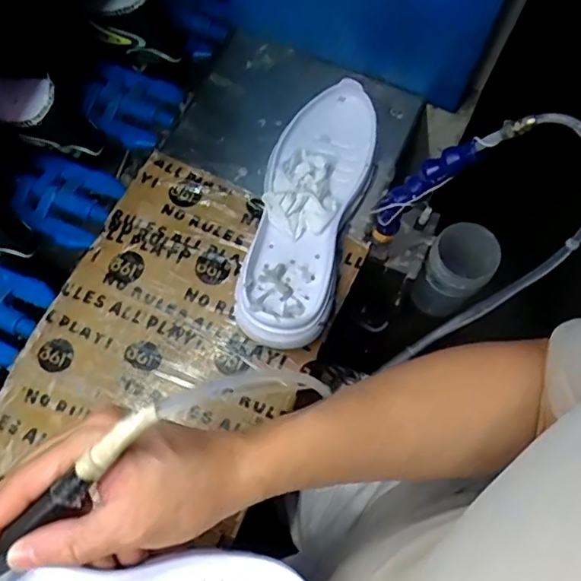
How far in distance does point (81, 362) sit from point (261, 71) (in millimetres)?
378

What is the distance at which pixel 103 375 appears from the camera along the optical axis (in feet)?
1.694

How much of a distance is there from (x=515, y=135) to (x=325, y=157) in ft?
0.640

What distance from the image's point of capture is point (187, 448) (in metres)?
0.303

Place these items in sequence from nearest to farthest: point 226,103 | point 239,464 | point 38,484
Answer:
point 38,484 < point 239,464 < point 226,103

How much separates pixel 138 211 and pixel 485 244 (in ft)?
1.228

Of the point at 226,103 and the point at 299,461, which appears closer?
the point at 299,461

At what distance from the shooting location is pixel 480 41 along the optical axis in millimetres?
535

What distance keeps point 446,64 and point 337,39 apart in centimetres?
13.0

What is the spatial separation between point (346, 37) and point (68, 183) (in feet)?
1.140

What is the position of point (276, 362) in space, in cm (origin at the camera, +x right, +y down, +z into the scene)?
(-1.3, 6.6, 52.3)

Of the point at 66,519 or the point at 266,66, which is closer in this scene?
the point at 66,519

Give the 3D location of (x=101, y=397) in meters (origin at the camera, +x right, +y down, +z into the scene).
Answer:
(-0.169, 0.096, 0.510)

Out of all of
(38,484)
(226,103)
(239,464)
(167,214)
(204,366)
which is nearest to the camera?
(38,484)

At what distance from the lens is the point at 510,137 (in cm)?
44.1

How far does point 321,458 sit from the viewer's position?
33.5 centimetres

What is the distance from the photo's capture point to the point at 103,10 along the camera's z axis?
623 millimetres

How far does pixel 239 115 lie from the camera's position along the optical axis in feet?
2.088

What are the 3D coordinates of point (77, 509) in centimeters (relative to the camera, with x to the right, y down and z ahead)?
(-10.8, 11.1, 28.9)

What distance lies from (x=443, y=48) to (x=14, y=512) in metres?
0.519

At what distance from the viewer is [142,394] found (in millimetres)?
513

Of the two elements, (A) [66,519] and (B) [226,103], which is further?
(B) [226,103]

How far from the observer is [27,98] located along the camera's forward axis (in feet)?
1.861
